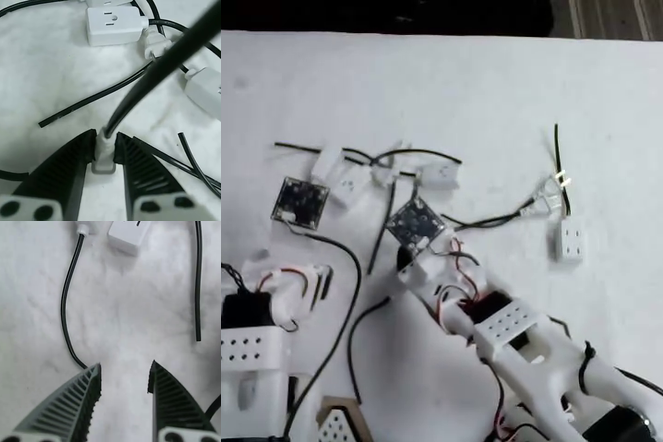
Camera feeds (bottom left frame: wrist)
Where along the depth axis is point 130,406, counting from the camera in mm? Tell me briefly.
Around 171 millimeters.

Where along the depth axis is point 1,263, counting from the camera in mm? Tell me briefly.
Its depth is about 206 millimeters.

Between point 140,338 and point 159,330, what's the distance in mm? Tell me briefly.
It comes to 17 millimeters.

Kindly provide the distance between point 138,358 and point 96,313. (in mm) Tell me briefly.
I'd say 54 millimeters.

Could you estimate how far point 96,313 is from the camera in mm? Tell me briefly.
About 184 millimeters from the camera.

